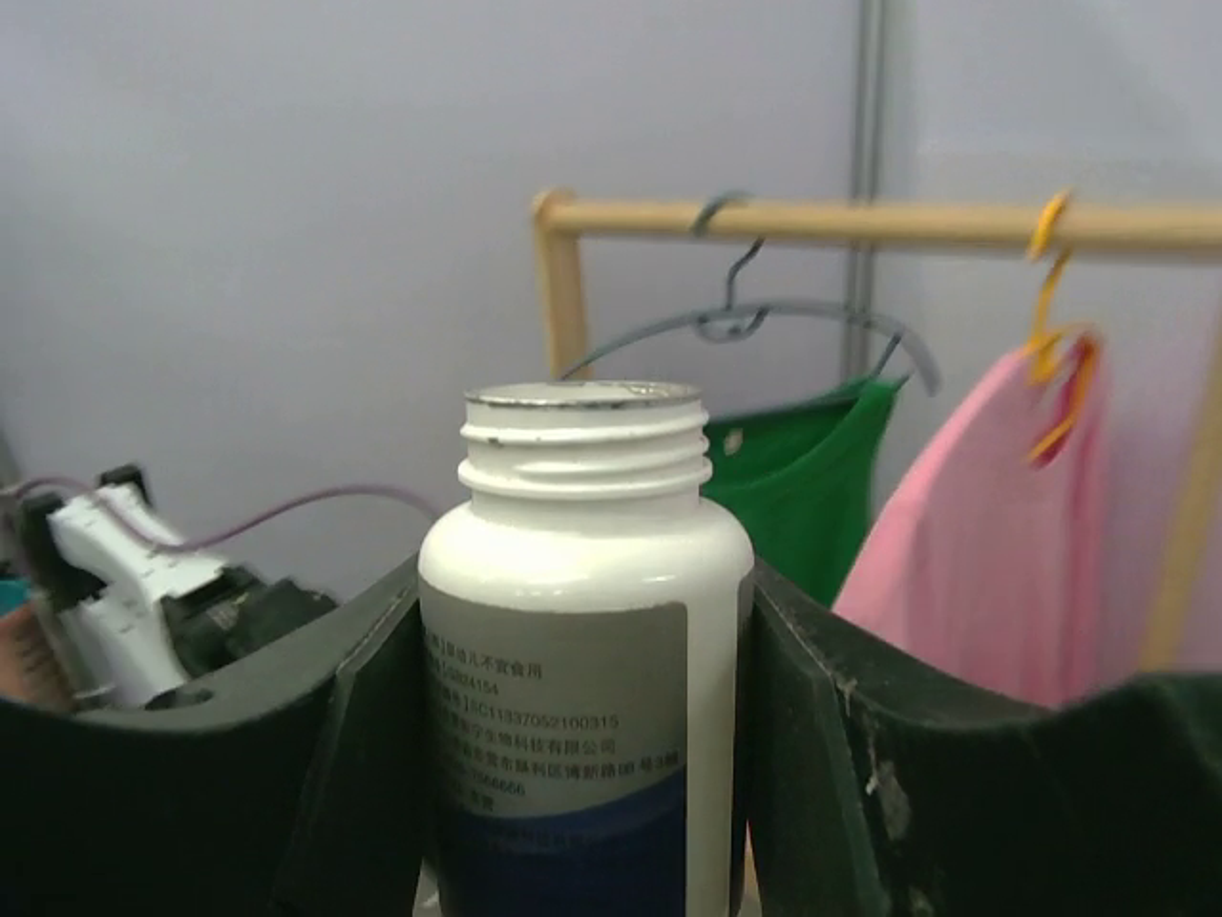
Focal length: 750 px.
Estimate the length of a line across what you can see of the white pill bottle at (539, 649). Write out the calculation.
Actual size ≈ 4.2 cm
Edge pixels: (428, 649), (737, 649)
Size in pixels = 737 - 428 = 309 px
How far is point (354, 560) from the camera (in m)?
0.928
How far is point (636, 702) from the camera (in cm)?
9.3
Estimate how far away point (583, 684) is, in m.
0.092
